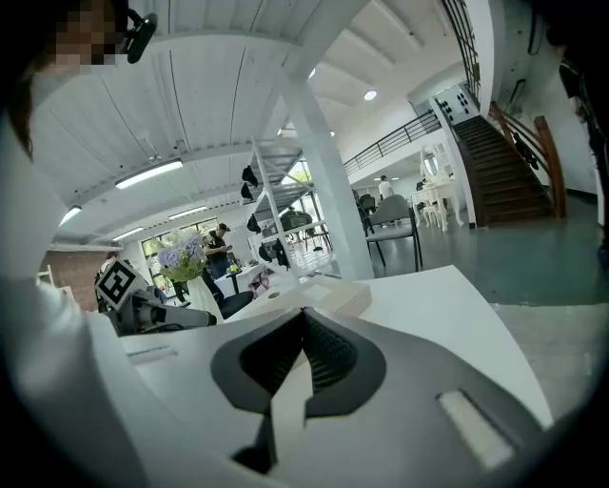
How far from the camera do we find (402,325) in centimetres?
24.9

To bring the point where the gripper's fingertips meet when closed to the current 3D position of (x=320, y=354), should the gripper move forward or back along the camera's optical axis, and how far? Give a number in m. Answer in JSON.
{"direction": "back", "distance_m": 0.023}

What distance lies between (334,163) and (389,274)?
1259mm

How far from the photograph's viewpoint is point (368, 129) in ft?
18.123

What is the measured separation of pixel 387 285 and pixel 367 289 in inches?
4.52

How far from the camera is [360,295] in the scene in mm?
354

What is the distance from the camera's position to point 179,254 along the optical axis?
0.984ft

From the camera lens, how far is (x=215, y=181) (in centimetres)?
331.1

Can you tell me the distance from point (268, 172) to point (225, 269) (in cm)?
168.0

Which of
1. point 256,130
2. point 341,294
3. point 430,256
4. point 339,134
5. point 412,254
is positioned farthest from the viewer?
point 339,134

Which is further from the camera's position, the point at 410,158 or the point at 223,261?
the point at 410,158

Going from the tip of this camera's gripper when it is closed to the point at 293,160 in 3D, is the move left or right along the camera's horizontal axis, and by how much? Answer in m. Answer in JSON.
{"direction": "left", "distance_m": 0.134}

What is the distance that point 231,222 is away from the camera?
15.804ft

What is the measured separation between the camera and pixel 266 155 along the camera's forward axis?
1394mm

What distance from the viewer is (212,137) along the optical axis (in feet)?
6.074

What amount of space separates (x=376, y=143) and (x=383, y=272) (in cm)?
660.6

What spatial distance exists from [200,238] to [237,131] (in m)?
2.509

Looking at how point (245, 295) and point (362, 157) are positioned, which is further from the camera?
point (362, 157)

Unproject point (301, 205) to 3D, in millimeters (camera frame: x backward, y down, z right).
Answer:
(-6147, -1402, -150)

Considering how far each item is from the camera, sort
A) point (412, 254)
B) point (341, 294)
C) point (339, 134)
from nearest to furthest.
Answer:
point (341, 294)
point (412, 254)
point (339, 134)

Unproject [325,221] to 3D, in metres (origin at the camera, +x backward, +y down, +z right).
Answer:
(-1.341, -0.152, 0.200)

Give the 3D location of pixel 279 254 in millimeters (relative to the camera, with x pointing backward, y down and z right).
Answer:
(-1218, 139, -217)

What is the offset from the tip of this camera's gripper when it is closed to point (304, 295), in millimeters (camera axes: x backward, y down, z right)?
(-335, 133, 8)

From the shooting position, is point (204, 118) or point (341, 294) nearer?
point (341, 294)

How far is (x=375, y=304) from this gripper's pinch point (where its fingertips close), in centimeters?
35.3

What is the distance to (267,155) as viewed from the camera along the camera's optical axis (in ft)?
4.583

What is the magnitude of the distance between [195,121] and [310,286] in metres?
2.509
